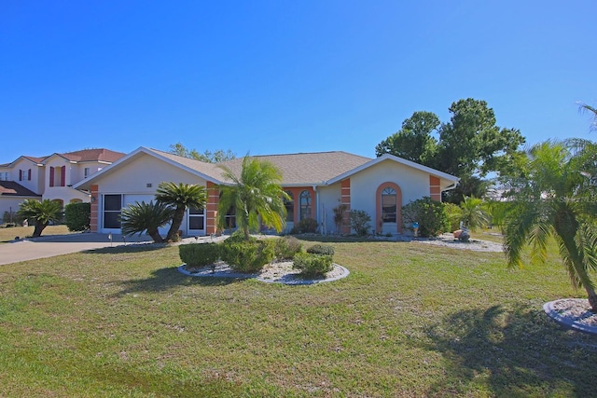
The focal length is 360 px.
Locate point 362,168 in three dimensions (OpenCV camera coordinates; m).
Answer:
(3.34, -1.61, 18.58)

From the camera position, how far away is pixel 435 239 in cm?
1700

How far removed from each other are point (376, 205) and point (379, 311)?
12.9 m

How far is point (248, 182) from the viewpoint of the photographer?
10.3 metres

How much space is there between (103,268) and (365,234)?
39.5 feet

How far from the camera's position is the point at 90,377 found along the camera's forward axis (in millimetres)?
4633

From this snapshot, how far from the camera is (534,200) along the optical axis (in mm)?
6180

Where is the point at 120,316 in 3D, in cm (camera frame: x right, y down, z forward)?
(-329, 217, 657)

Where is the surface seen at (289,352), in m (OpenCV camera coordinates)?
(-0.13, 2.20, 5.09)

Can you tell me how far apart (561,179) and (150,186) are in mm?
18685

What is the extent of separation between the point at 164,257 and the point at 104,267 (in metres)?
1.98

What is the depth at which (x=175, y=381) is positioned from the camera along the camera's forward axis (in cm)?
448

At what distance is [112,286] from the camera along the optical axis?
8.49 meters

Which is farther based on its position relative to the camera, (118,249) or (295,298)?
(118,249)

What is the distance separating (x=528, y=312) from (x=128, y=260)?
11.1m

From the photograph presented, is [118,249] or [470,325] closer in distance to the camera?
[470,325]

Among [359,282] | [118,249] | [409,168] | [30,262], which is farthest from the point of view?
[409,168]

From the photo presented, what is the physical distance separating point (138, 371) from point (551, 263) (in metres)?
11.9

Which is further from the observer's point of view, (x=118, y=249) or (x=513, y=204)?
(x=118, y=249)

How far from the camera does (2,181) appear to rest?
37.2m

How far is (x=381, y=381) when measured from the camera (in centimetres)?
430

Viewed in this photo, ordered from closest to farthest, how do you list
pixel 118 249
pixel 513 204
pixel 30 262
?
pixel 513 204 < pixel 30 262 < pixel 118 249

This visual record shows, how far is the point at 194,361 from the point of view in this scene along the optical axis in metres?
4.94
